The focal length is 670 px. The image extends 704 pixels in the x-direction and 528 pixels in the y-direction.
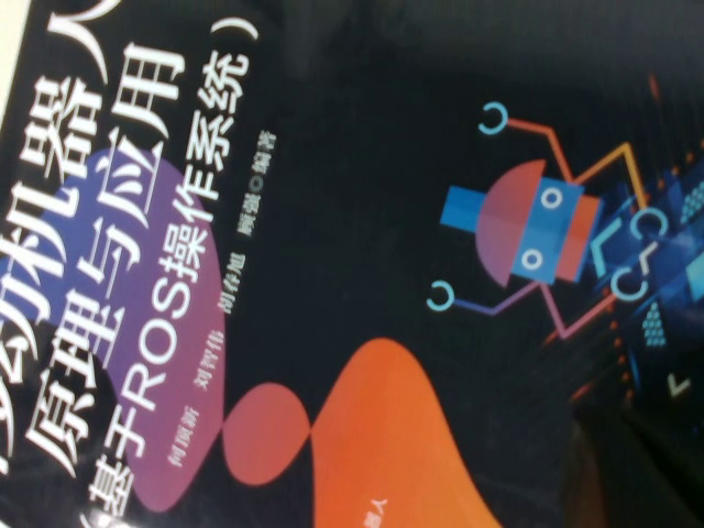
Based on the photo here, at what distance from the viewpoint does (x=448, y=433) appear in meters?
0.140

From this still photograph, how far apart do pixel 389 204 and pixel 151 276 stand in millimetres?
72

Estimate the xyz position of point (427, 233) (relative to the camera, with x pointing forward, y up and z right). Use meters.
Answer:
(0.144, 0.010, 0.017)

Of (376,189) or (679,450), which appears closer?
(679,450)

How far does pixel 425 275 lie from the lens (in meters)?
0.144

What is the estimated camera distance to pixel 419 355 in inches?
5.66

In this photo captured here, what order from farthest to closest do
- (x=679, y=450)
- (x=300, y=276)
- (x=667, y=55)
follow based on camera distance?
(x=300, y=276), (x=667, y=55), (x=679, y=450)

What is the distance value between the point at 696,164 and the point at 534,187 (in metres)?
0.029

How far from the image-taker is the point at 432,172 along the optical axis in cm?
14.4

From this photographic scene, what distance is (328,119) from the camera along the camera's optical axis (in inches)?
6.18

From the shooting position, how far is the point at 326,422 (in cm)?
15.3

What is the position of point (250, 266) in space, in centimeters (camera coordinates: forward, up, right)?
(16.6, 0.3, -2.5)

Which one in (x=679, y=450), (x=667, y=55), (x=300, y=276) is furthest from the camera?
(x=300, y=276)

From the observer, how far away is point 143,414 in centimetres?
17.8

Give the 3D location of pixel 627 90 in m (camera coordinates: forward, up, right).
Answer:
(0.127, 0.036, 0.052)

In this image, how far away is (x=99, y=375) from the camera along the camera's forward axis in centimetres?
18.6

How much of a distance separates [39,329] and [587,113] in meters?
0.161

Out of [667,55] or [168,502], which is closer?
[667,55]

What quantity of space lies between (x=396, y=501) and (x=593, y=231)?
0.069 metres

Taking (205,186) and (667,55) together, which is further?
(205,186)

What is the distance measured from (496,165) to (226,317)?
7.6cm

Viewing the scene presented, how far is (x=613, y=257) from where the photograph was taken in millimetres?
127

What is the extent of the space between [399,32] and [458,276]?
0.056 m
